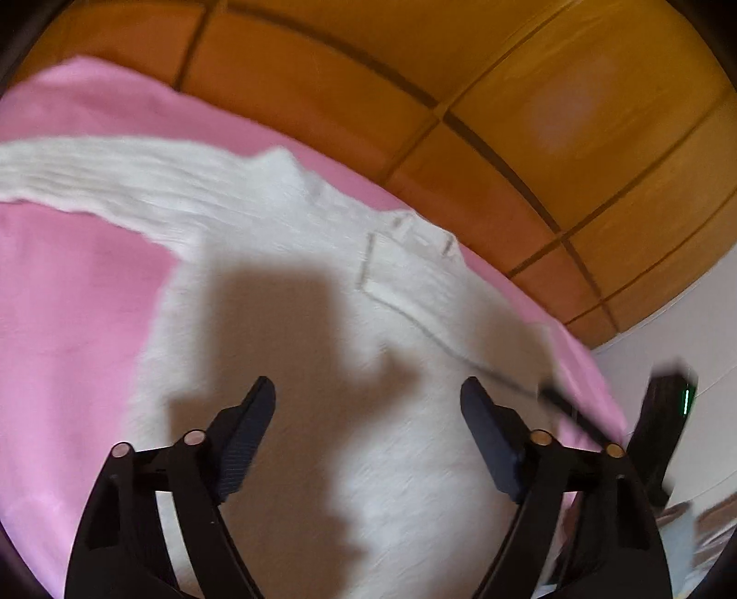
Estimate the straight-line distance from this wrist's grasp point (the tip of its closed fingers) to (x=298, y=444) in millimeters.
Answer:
51

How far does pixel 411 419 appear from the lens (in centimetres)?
17.9

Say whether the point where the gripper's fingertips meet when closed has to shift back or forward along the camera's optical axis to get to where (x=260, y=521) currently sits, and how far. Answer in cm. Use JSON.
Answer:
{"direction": "back", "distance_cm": 3.3}

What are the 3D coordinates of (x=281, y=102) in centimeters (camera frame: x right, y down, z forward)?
(-11.7, -27.2, 29.2)

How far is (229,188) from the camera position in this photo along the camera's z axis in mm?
187

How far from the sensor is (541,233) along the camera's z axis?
465mm

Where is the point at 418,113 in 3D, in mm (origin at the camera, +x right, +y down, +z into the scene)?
(66, -260, 313)

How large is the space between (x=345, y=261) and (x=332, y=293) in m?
0.038

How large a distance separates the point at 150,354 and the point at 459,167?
0.432 metres

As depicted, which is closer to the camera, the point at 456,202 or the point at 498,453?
the point at 498,453

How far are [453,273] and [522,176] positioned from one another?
23.1cm

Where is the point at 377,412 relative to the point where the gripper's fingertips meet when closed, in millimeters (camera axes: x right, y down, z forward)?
(6, 31, 38)

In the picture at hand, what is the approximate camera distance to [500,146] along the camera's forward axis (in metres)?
0.340

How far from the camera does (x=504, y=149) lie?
343 millimetres

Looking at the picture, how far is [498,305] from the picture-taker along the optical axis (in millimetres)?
363

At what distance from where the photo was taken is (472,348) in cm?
26.7

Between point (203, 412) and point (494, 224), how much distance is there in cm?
50.2

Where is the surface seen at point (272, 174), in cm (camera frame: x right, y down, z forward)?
(-8.2, -11.2, 21.3)

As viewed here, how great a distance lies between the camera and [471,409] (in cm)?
9.7

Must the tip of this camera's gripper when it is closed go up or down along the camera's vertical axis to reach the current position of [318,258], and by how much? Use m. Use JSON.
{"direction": "up", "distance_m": 0.071}

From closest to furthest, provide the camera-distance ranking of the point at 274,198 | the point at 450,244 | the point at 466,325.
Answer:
the point at 274,198
the point at 466,325
the point at 450,244

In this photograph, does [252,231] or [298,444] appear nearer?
[298,444]

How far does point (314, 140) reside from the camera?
0.344 meters

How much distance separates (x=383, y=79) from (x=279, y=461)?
40.1 centimetres

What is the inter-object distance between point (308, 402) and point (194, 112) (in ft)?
1.180

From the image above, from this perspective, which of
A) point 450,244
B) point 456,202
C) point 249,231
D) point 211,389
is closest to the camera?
point 211,389

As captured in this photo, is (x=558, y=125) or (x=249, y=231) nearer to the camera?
(x=249, y=231)
